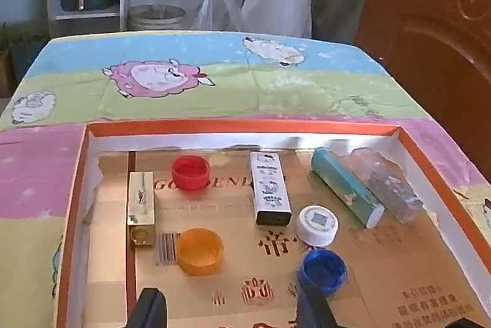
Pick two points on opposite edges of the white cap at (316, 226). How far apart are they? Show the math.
Physical size: about 2.9 cm
Opposite edges: (297, 220), (335, 232)
Size in the image = sqrt((335 - 297)^2 + (232 - 220)^2) = 40 px
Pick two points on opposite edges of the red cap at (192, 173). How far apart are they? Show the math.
Physical size: about 3.0 cm
Opposite edges: (171, 173), (209, 173)
Size in the image = 209 - 171 = 38 px
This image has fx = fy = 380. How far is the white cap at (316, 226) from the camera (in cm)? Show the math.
Distance = focal length * physical size / size in the image = 380 * 2.9 / 40 = 27.6 cm
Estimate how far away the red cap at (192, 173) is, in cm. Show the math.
Distance = focal length * physical size / size in the image = 380 * 3.0 / 38 = 30.0 cm
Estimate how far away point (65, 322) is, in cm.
18.5
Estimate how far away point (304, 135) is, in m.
0.346
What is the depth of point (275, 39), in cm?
59.6
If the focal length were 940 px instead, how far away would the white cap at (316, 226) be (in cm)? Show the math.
Distance = focal length * physical size / size in the image = 940 * 2.9 / 40 = 68.2 cm
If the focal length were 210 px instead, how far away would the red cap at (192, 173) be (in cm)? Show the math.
Distance = focal length * physical size / size in the image = 210 * 3.0 / 38 = 16.6 cm
